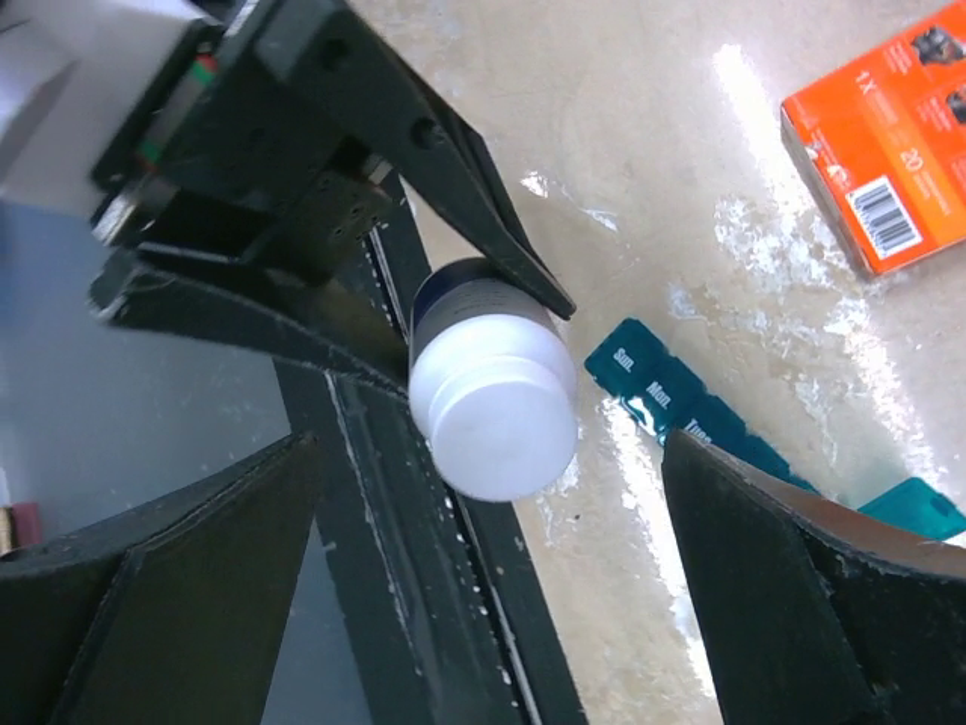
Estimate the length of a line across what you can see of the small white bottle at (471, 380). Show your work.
Real size ≈ 4.7 cm
Endpoints: (409, 382), (575, 377)
Size in pixels = √((575 − 409)² + (382 − 377)²) = 166 px
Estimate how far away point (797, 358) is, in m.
0.307
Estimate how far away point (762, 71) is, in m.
0.318
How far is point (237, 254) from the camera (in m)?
0.194
